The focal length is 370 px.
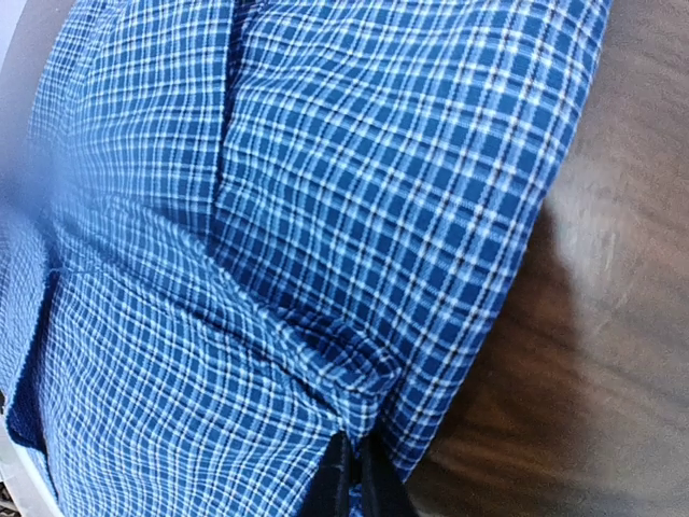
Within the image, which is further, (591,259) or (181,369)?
(181,369)

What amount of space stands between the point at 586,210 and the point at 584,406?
0.048m

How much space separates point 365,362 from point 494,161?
52 mm

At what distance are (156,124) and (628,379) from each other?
0.516 ft

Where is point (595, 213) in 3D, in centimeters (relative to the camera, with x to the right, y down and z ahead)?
(5.7, -1.0, 7.2)

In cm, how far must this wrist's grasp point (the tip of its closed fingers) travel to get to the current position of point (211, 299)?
6.1

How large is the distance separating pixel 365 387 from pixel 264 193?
0.185ft

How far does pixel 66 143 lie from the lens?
0.481 ft

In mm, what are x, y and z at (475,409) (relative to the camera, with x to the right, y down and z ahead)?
(32, 39, 84)

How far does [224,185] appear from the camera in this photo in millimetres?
101

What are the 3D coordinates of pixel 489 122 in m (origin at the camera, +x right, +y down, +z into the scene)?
(0.029, -0.028, 0.068)

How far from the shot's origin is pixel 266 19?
3.61 inches

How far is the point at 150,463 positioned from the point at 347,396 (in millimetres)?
100

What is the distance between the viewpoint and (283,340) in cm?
8.7

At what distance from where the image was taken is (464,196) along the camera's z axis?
0.072 meters

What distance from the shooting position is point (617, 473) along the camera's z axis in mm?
67

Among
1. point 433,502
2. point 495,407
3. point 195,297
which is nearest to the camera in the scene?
point 433,502

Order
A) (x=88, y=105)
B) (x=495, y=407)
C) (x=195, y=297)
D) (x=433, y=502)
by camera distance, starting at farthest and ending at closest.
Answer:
(x=88, y=105) → (x=195, y=297) → (x=495, y=407) → (x=433, y=502)

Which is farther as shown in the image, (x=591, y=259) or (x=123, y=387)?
(x=123, y=387)

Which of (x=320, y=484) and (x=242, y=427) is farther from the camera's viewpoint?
(x=242, y=427)

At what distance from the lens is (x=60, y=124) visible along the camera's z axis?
0.150 m

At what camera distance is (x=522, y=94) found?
64 mm

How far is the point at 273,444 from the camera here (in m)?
0.093

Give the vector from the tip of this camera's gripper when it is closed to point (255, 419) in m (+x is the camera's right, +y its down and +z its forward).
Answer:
(-0.029, -0.008, 0.003)

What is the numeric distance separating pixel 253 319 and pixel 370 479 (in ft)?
0.166

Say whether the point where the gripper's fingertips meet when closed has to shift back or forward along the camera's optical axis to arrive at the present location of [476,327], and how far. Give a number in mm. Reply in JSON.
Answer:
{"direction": "back", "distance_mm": 20}

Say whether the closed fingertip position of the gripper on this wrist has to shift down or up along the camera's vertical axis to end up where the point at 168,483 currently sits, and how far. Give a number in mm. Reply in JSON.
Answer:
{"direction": "down", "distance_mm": 34}
